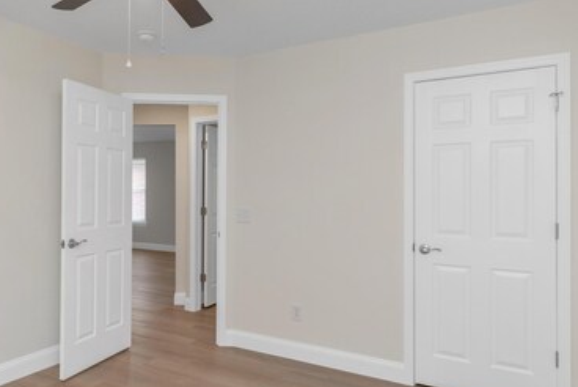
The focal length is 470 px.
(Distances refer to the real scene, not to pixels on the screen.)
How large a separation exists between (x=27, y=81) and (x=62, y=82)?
0.27 m

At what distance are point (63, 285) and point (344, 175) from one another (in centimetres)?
221

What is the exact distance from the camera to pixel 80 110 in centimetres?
321

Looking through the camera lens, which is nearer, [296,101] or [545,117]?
[545,117]

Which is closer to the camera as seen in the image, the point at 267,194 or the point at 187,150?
the point at 267,194

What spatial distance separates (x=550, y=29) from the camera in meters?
3.13

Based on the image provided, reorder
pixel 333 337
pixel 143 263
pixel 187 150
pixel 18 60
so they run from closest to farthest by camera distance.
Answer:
1. pixel 18 60
2. pixel 333 337
3. pixel 187 150
4. pixel 143 263

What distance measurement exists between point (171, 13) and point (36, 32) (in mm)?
1112

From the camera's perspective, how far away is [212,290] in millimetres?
5462

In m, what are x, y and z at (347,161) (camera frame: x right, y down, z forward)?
(0.42, -0.25, 3.68)

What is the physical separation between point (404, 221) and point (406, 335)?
0.80 m

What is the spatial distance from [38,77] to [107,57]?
0.73 metres

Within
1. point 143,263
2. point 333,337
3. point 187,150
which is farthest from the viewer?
point 143,263

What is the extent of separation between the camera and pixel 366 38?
3613mm

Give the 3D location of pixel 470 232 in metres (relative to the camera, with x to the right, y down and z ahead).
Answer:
(1.16, 0.25, 3.36)

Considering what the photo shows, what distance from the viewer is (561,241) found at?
3.12 m

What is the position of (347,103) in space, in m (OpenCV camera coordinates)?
(0.42, -0.69, 3.68)

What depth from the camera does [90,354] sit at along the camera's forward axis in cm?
332

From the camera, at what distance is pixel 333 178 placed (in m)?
3.74

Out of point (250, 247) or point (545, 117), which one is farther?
point (250, 247)

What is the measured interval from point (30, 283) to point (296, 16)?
268 centimetres

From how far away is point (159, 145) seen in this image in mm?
10130

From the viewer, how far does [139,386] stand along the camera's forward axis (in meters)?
3.09
